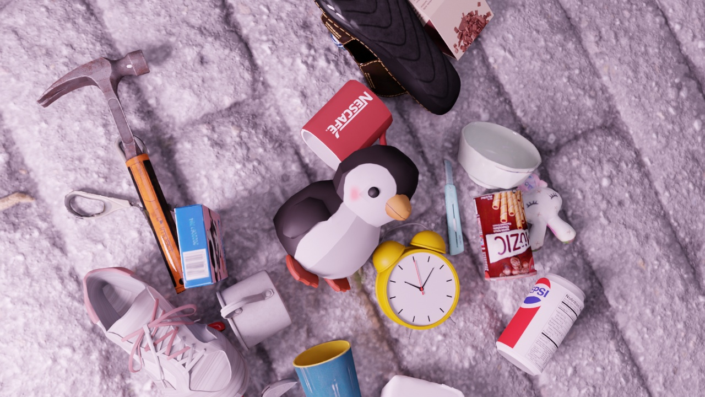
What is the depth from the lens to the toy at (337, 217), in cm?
63.3
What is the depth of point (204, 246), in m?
0.59
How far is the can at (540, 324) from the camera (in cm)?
71.6
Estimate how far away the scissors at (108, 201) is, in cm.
66.5
